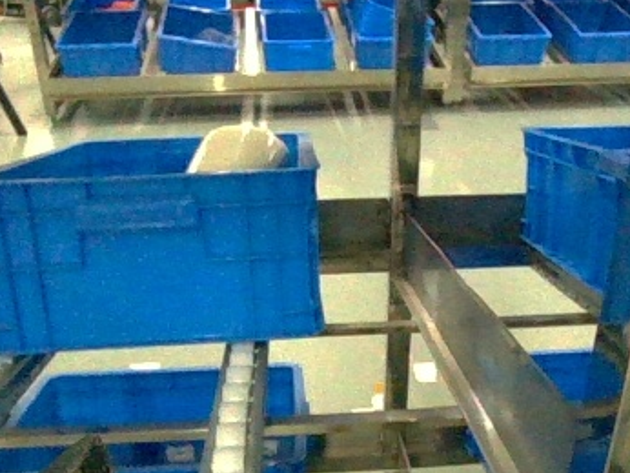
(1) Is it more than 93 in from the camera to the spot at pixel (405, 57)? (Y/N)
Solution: N
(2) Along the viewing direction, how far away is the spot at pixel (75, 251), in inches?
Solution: approximately 26.0 in
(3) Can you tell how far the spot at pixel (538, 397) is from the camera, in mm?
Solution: approximately 501 mm
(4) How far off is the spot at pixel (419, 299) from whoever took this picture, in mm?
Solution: approximately 929 mm
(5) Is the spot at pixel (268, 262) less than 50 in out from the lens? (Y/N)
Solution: Y
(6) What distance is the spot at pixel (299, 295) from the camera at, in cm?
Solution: approximately 68.6 cm
